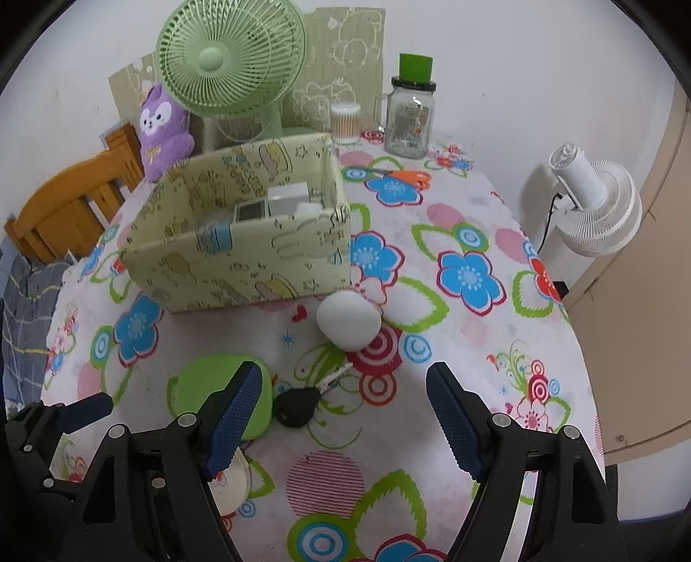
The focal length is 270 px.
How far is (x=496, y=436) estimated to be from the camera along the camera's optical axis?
0.209 ft

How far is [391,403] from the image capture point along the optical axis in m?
0.194

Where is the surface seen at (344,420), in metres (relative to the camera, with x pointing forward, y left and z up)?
(0.188, -0.001, -0.095)

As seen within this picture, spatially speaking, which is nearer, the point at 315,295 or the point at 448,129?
the point at 315,295

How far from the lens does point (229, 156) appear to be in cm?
25.3

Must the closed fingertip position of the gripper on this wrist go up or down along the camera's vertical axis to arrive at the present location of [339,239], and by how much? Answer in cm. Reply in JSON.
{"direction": "up", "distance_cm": 7.7}

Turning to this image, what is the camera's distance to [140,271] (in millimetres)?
176

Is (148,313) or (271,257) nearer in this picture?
(271,257)

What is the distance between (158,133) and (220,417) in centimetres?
53.5

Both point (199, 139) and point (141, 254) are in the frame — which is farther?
point (199, 139)

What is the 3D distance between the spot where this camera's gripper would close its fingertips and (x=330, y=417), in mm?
84

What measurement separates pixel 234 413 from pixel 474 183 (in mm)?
441

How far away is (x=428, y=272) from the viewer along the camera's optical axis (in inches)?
10.42

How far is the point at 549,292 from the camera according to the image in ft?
0.815

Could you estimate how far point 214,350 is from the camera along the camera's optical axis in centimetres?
22.1

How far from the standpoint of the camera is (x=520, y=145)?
1.604 feet

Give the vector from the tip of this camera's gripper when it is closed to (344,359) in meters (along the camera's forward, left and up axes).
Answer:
(0.087, 0.001, -0.016)

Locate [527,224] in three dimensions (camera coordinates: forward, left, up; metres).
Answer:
(0.713, -0.618, 0.241)

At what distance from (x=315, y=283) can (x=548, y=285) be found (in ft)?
0.900

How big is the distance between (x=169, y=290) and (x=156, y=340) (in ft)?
0.222

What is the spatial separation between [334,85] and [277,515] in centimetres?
63.3

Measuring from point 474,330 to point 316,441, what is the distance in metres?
0.168

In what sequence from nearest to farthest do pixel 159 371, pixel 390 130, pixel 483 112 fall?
pixel 159 371, pixel 390 130, pixel 483 112

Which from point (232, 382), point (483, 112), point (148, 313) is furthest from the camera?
point (483, 112)

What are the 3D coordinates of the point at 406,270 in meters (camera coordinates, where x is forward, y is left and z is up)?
(0.266, -0.064, 0.026)

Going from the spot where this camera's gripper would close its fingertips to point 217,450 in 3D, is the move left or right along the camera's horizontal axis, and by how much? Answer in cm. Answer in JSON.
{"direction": "left", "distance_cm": 4.1}

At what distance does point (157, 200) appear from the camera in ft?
0.709
